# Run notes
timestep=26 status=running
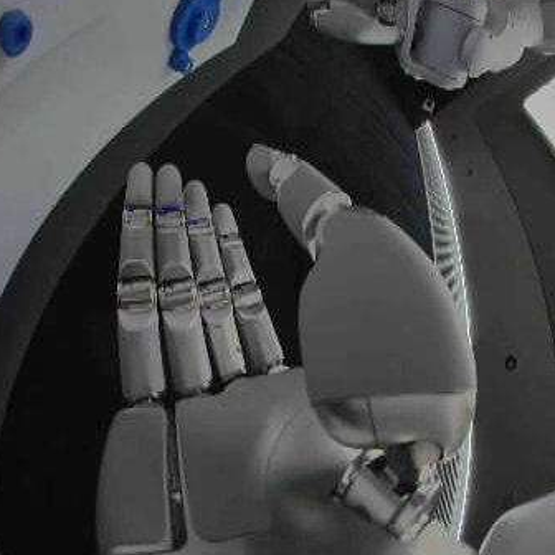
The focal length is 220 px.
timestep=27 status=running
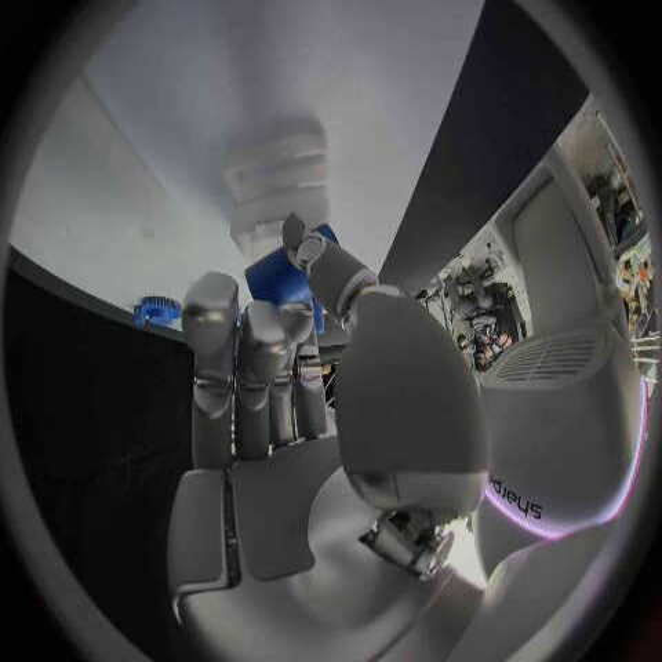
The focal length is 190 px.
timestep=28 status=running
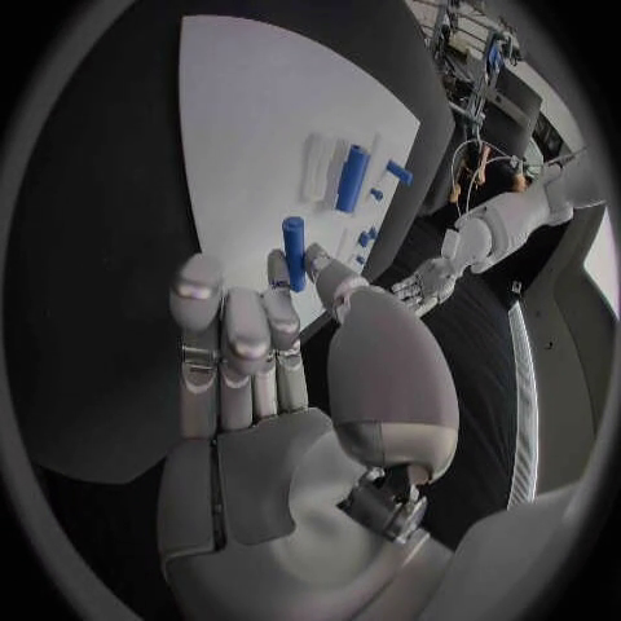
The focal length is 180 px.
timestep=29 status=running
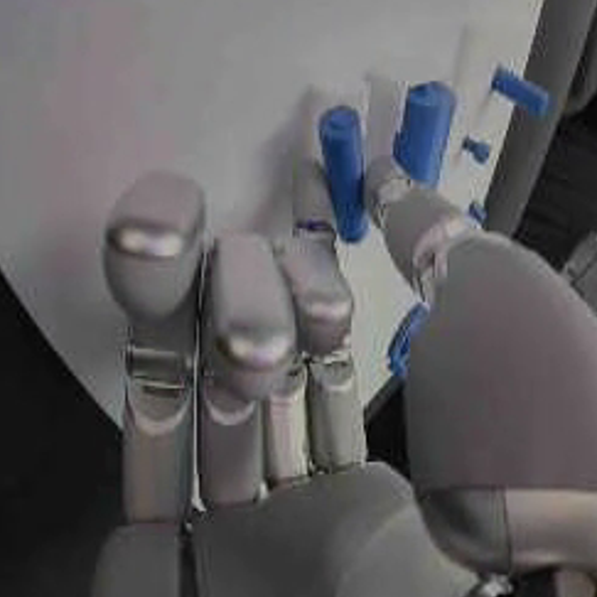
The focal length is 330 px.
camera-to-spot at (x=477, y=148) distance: 0.2 metres
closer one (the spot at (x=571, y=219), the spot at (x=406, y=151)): the spot at (x=406, y=151)
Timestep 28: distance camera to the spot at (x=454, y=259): 0.3 metres
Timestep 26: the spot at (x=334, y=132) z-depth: 1.2 metres
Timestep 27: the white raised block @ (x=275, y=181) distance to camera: 0.1 metres
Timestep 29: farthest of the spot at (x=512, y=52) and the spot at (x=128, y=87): the spot at (x=512, y=52)
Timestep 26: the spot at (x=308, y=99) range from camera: 1.1 metres
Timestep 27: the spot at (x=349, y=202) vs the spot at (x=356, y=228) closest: the spot at (x=349, y=202)
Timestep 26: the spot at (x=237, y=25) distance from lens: 0.2 metres
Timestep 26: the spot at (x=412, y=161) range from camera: 1.9 metres
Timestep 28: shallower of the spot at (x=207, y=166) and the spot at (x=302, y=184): the spot at (x=207, y=166)
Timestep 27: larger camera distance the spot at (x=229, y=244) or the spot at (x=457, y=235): the spot at (x=457, y=235)
